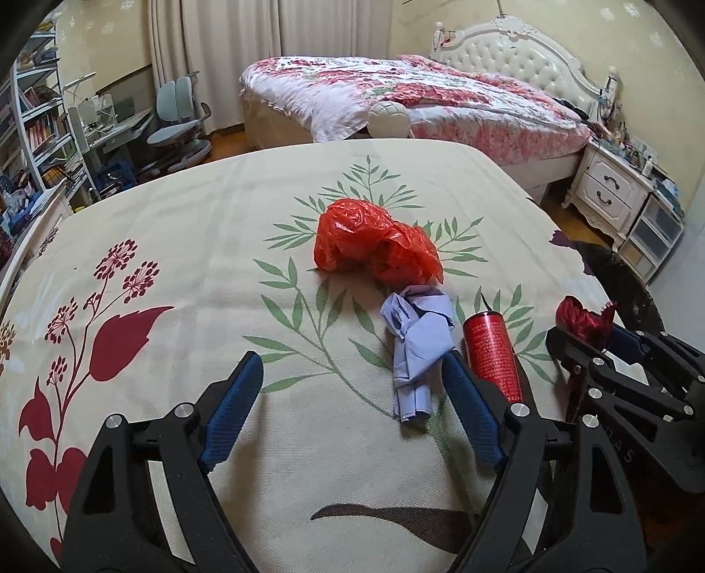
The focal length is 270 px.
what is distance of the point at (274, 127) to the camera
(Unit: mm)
about 1147 millimetres
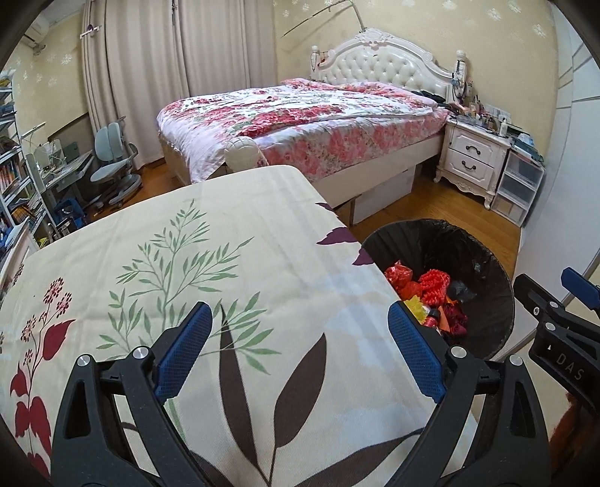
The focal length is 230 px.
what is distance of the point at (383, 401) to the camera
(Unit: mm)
about 125 millimetres
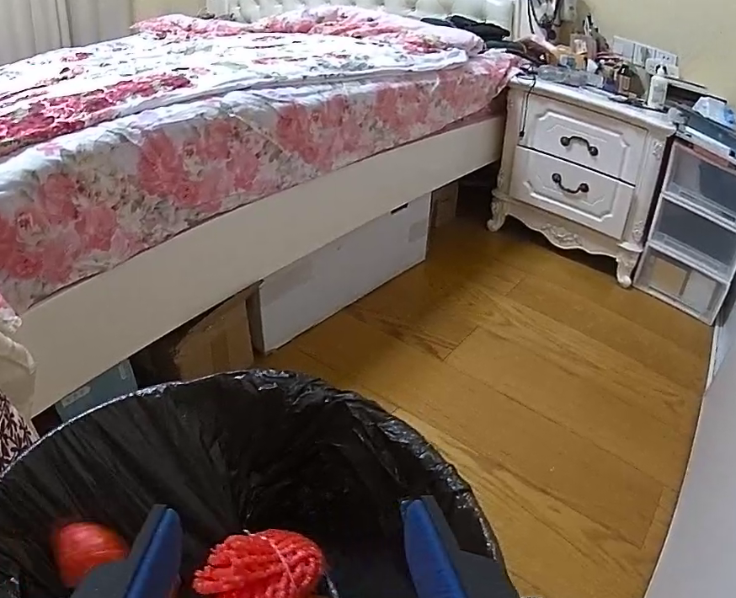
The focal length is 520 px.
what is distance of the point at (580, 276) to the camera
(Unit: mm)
about 1588 millimetres
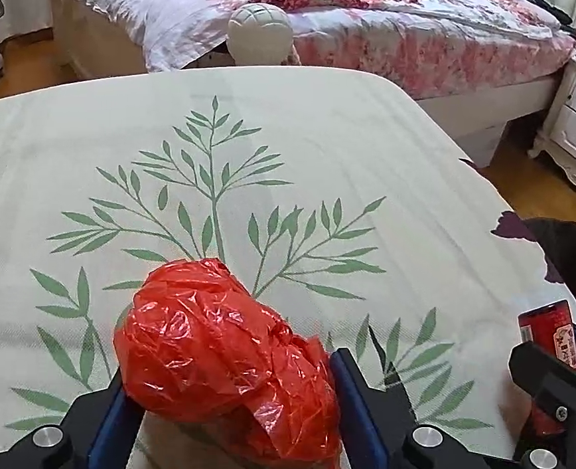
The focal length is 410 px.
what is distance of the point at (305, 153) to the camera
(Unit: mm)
about 252 millimetres
